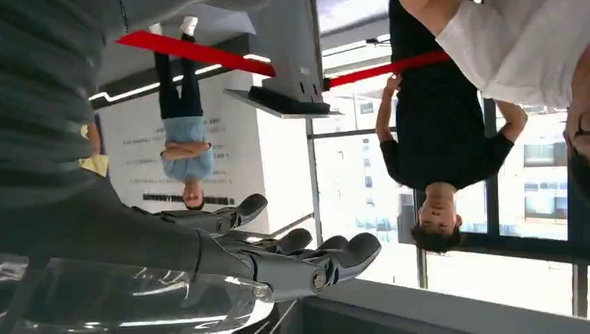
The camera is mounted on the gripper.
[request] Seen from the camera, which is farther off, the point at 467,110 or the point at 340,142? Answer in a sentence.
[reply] My answer is the point at 340,142.
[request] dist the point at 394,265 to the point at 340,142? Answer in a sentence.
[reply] They're about 1.68 m apart.
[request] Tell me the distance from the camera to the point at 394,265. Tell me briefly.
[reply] Close to 3.70 m.
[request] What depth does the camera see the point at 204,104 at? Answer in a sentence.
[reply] I'd say 3.57 m.
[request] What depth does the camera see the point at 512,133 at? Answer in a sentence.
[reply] I'd estimate 1.29 m.
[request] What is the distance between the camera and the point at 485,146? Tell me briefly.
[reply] 1.30 m or so.
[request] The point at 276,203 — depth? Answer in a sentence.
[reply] It's about 3.48 m away.
